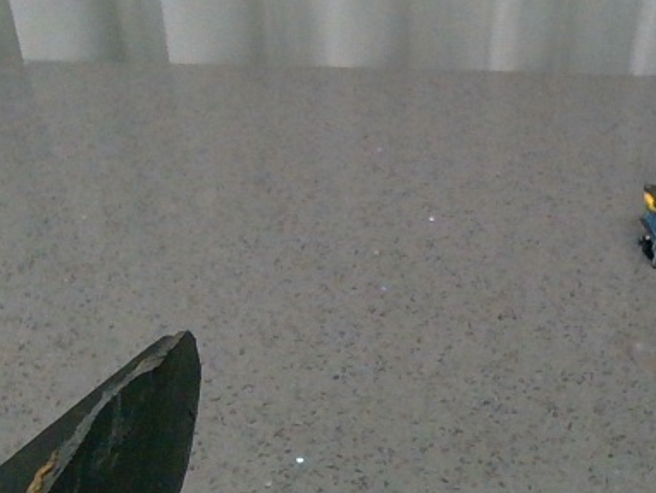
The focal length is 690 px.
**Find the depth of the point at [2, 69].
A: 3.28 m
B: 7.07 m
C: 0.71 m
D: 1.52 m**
C: 0.71 m

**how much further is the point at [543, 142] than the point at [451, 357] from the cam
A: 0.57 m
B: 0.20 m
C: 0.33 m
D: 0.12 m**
B: 0.20 m

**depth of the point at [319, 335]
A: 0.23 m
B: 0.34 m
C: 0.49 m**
B: 0.34 m

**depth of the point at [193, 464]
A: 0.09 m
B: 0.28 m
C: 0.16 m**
B: 0.28 m

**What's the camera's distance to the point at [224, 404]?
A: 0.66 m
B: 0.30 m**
B: 0.30 m

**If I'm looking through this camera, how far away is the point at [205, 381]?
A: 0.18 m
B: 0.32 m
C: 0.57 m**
B: 0.32 m

